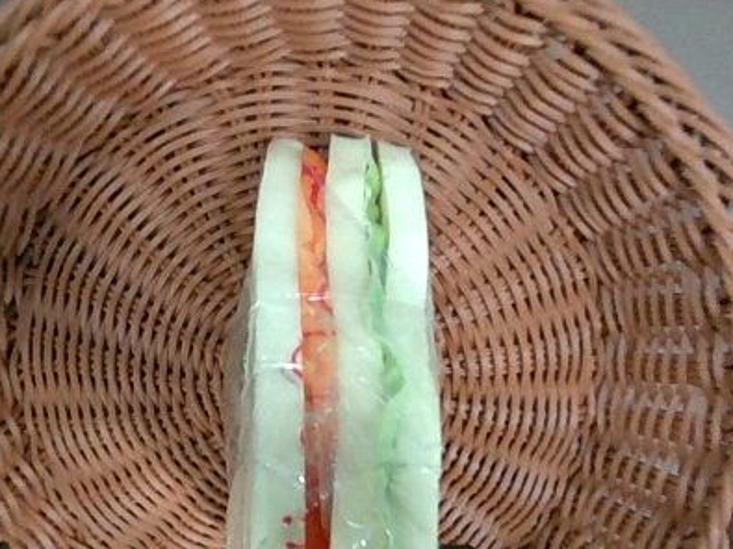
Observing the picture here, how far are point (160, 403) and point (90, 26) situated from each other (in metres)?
0.130

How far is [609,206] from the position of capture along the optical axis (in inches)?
9.67

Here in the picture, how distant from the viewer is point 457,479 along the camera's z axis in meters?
0.269

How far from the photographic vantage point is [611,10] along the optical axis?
0.210 meters

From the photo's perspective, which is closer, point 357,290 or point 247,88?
point 357,290

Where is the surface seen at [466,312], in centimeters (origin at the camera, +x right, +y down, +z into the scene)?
(3.4, 1.4, 25.8)

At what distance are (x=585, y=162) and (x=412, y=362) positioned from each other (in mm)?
96

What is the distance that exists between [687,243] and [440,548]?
0.135 metres

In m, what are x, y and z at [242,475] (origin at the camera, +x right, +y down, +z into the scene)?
(-0.031, 0.050, 0.174)

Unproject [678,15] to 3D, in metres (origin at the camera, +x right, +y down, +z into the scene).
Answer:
(0.106, -0.088, 0.266)

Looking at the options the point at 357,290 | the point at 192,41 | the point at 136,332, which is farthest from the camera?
the point at 136,332

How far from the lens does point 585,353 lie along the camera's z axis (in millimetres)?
264

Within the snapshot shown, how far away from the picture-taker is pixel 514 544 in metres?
0.273

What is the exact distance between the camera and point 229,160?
248 millimetres

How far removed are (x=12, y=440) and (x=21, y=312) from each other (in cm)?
4.9

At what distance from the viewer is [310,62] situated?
0.245 m

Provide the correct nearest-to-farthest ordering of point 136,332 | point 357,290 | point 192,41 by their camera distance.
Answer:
1. point 357,290
2. point 192,41
3. point 136,332

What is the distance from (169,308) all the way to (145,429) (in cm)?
4.7

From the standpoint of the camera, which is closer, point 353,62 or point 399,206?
point 399,206

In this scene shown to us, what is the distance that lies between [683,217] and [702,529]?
97 millimetres

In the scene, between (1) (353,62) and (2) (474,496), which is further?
(2) (474,496)

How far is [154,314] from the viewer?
0.825 ft

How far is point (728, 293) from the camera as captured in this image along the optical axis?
22.1 centimetres
